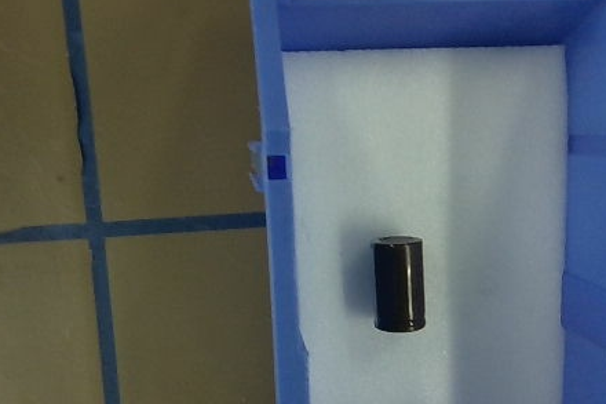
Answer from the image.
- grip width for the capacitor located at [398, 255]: 1.1in
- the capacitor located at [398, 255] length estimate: 2.2in
